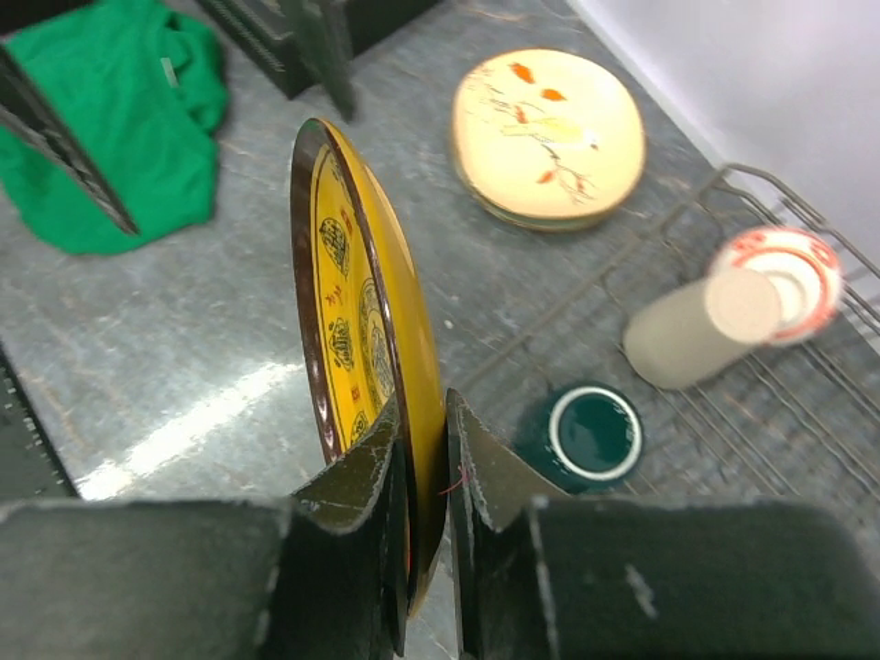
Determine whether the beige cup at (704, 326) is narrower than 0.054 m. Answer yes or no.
No
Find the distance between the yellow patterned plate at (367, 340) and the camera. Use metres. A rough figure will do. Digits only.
0.21
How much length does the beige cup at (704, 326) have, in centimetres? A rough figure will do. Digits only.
14
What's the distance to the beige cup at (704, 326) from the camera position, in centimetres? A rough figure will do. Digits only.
40
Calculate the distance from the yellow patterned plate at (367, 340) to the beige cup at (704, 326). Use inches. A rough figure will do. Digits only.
12
